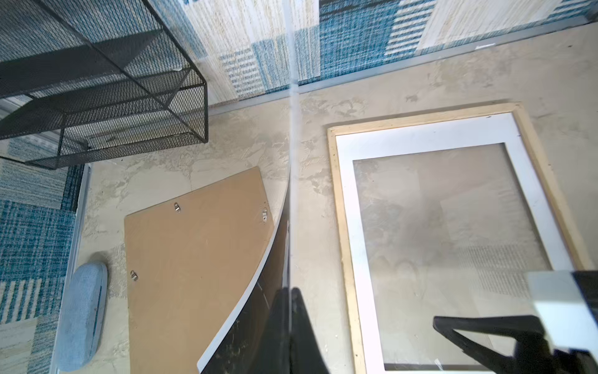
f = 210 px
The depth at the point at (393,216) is 35.9 cm.
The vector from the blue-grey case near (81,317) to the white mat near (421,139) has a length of 67.1 cm.
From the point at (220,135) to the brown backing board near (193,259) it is 24.4 cm.
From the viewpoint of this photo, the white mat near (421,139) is 38.8 cm away.
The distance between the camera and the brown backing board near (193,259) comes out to 39.1 cm.
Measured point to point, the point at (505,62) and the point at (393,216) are 36.5 cm apart.
